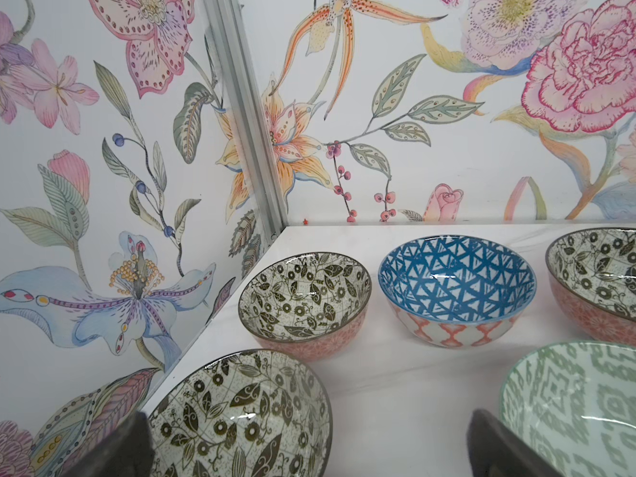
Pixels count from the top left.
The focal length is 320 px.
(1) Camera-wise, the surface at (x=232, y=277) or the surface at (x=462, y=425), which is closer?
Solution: Going with the surface at (x=462, y=425).
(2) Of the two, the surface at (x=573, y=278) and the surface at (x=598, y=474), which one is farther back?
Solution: The surface at (x=573, y=278) is further.
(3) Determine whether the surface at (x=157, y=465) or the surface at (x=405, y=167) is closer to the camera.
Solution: The surface at (x=157, y=465) is closer.
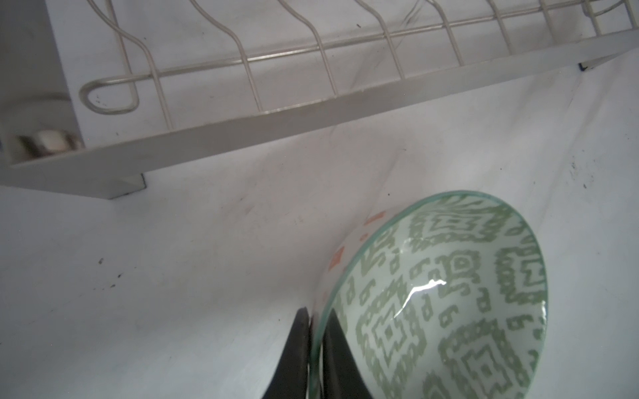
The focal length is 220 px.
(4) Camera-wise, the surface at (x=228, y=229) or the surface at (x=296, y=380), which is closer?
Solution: Going with the surface at (x=296, y=380).
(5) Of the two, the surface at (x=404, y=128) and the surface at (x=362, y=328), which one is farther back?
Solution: The surface at (x=404, y=128) is further.
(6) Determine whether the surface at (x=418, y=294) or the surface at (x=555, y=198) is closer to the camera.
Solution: The surface at (x=418, y=294) is closer.
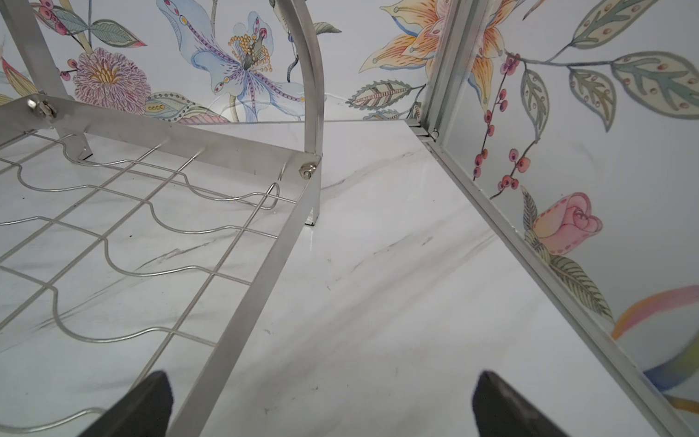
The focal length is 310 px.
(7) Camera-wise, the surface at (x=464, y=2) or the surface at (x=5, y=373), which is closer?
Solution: Going with the surface at (x=5, y=373).
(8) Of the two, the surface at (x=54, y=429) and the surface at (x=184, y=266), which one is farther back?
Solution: The surface at (x=184, y=266) is further.
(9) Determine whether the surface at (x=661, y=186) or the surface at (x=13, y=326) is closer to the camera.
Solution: The surface at (x=13, y=326) is closer.
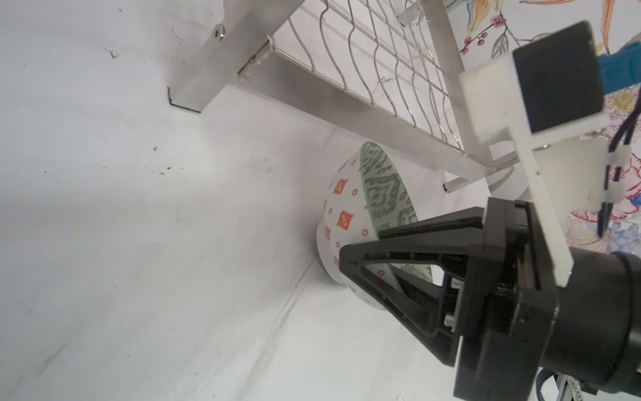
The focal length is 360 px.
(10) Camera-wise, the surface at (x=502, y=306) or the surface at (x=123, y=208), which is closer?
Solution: Going with the surface at (x=502, y=306).
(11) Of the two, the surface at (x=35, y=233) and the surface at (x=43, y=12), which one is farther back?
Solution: The surface at (x=43, y=12) is further.
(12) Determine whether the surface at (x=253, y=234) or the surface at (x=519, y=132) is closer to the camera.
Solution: The surface at (x=519, y=132) is closer.
